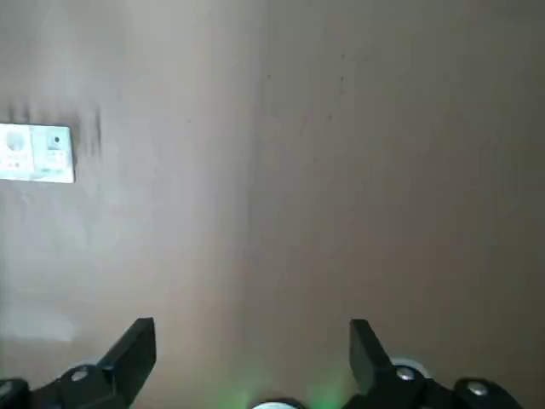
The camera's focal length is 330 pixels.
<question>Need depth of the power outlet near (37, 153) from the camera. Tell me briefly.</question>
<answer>Roughly 580 mm.</answer>
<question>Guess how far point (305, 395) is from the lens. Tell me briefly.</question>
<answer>About 669 mm from the camera.</answer>
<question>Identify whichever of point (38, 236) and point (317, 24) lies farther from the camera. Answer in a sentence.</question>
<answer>That would be point (38, 236).</answer>
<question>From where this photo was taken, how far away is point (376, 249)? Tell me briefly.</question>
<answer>Approximately 591 mm.</answer>
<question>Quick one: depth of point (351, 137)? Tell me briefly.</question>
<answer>Around 552 mm.</answer>
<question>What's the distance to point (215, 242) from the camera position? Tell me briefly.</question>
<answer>About 609 mm from the camera.</answer>
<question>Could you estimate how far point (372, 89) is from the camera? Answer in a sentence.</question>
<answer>Its depth is about 533 mm.</answer>
